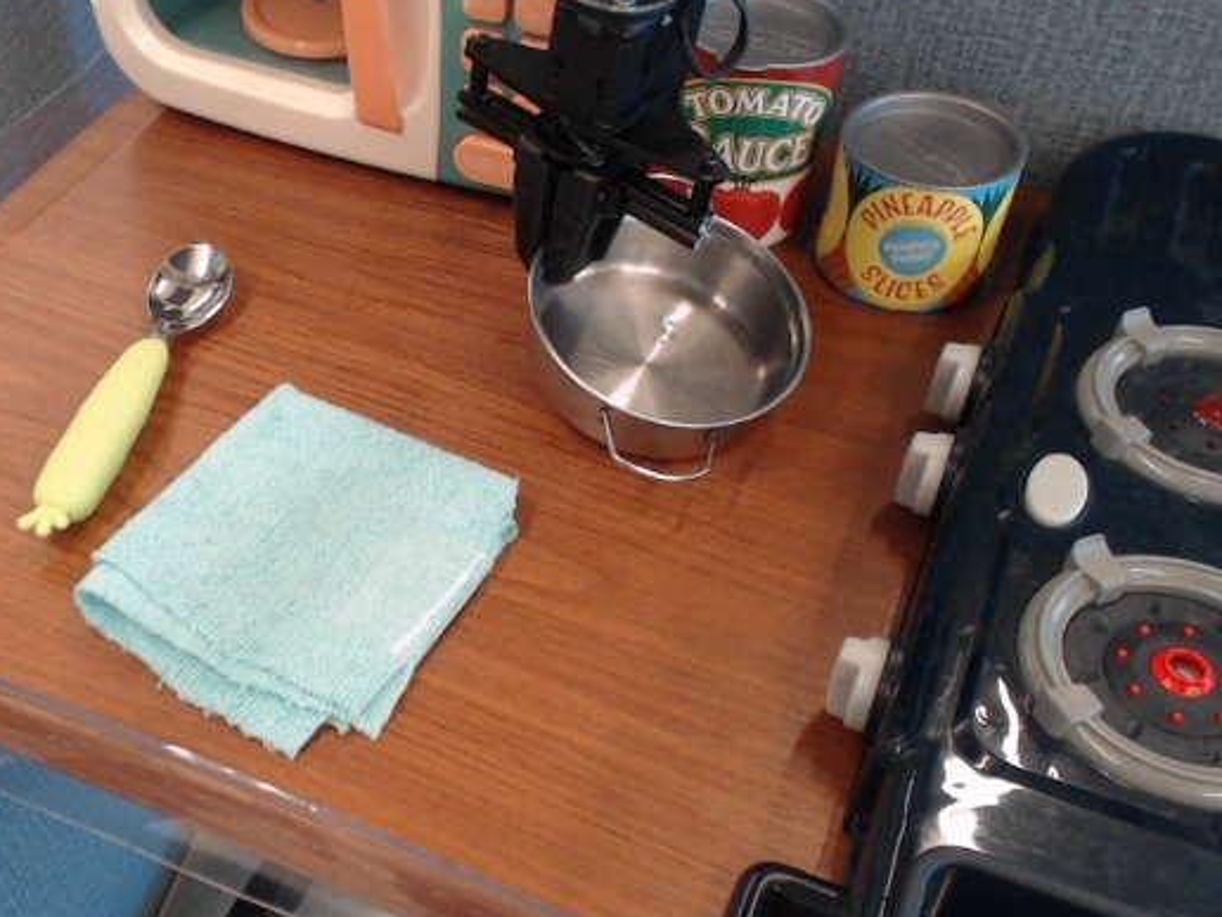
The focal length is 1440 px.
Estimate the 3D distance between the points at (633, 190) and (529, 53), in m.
0.060
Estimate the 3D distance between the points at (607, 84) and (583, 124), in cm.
1.8
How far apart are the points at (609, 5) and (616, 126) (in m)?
0.044
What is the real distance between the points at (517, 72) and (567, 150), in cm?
3.0
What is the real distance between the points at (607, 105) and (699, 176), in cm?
3.6
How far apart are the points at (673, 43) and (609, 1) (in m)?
0.041
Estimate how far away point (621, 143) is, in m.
0.453
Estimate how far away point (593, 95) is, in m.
0.449
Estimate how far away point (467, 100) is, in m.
0.495
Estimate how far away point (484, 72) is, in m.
0.486
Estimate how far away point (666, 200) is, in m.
0.465
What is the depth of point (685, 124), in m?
0.462
